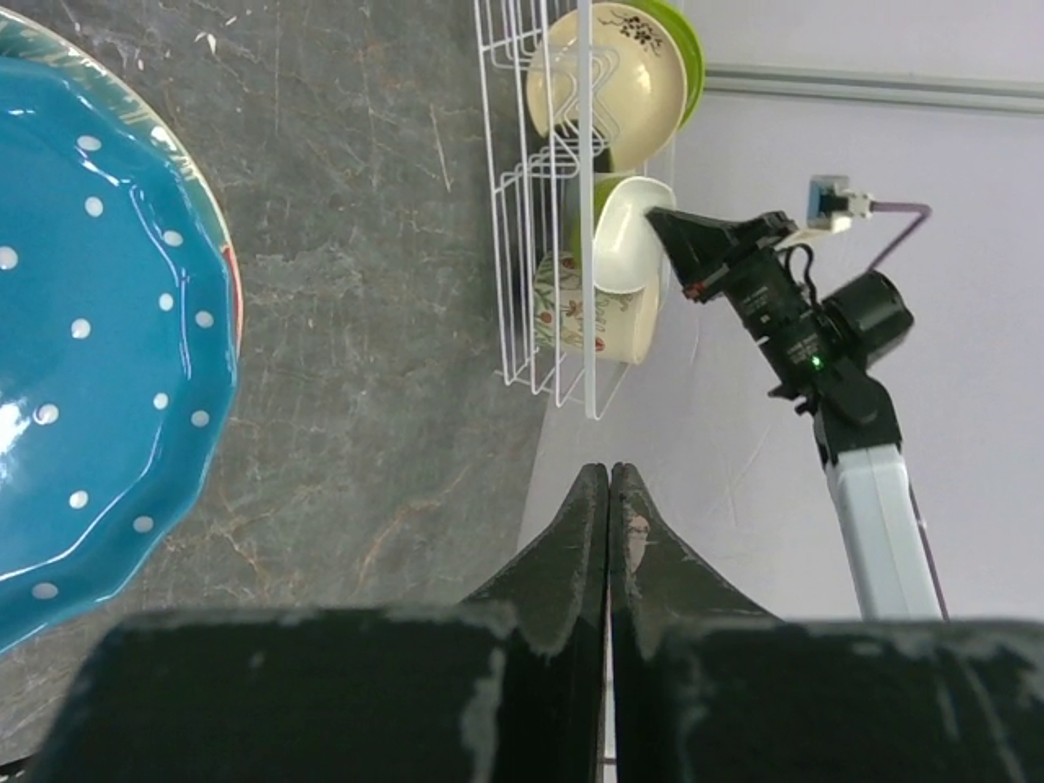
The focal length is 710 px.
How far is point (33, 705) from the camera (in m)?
0.299
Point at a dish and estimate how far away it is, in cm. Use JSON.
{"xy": [643, 88], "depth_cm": 67.6}
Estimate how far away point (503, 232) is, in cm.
67.0
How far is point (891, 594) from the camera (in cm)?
53.0
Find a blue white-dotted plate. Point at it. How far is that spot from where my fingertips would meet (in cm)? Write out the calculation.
Where the fingertips would meet: at (608, 481), depth: about 14.9 cm
Blue white-dotted plate: at (75, 354), depth: about 26.6 cm
Ahead = object depth - fingertip depth = 26.6 - 14.9 = 11.7 cm
Right of the fingertips: about -20.5 cm
Down from the fingertips: about -3.3 cm
Total distance = sqrt(ahead^2 + right^2 + down^2) = sqrt(11.7^2 + (-20.5)^2 + (-3.3)^2) = 23.8 cm
